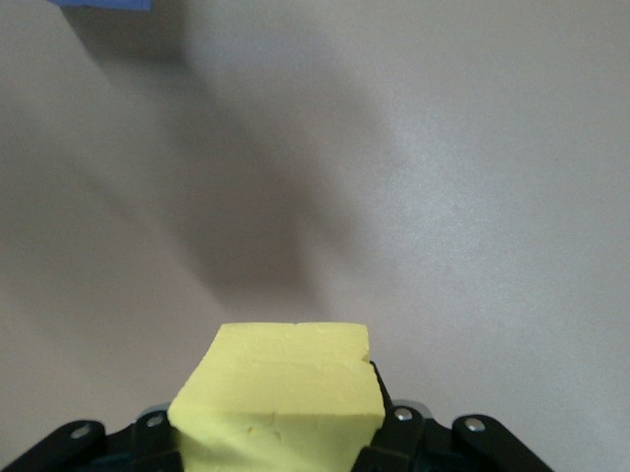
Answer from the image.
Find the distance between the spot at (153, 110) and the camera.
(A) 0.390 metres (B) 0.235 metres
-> (B)
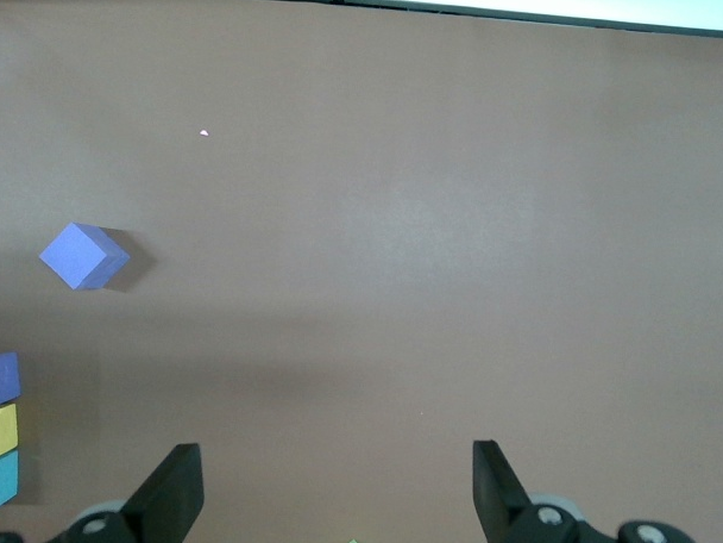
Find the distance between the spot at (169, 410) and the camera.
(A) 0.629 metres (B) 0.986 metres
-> (A)
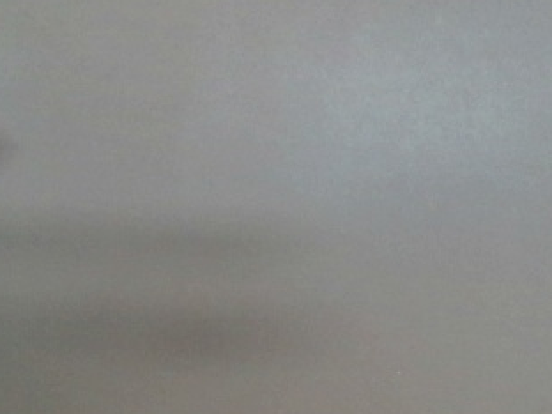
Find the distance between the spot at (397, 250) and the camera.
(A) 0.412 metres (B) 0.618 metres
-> (B)
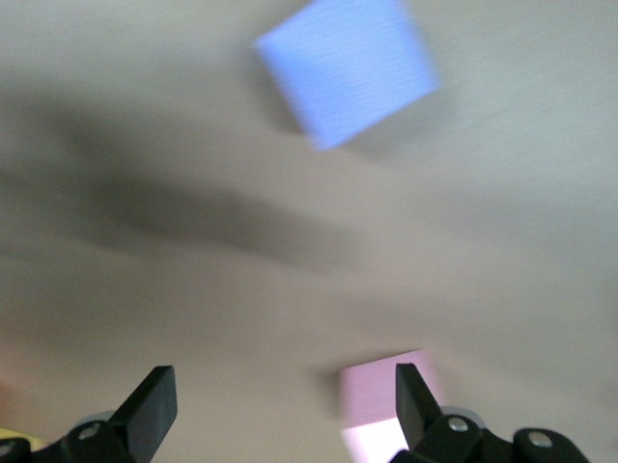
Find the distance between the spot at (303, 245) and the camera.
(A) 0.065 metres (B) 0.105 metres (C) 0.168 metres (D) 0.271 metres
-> (D)
